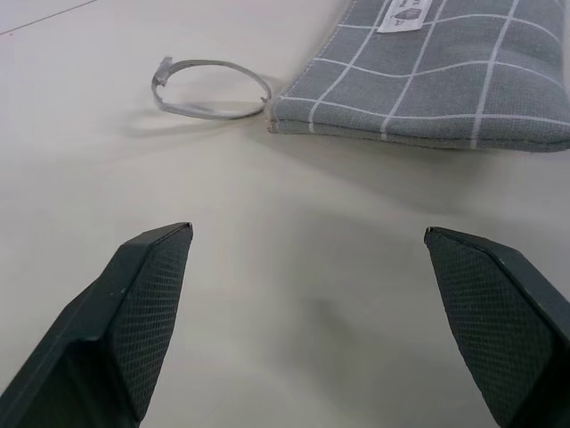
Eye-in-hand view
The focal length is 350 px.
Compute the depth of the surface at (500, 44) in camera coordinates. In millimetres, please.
165 mm
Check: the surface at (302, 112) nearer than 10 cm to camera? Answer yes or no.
no
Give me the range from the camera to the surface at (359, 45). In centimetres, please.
20.5 cm
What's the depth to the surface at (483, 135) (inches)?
5.4 in
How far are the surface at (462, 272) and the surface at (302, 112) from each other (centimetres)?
11.4 cm
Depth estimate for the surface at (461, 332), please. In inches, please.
3.2 in
